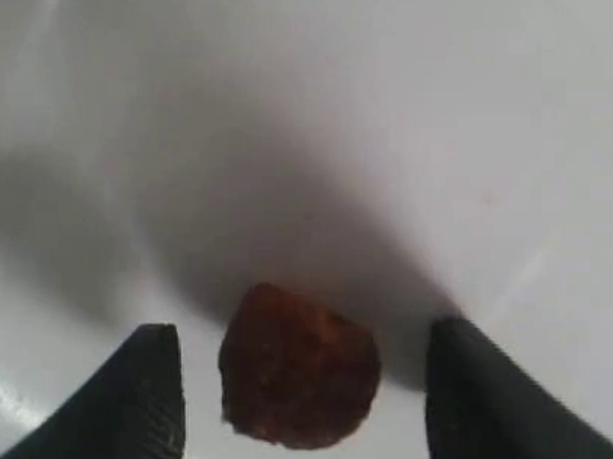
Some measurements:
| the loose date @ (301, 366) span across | 2.5 cm. |
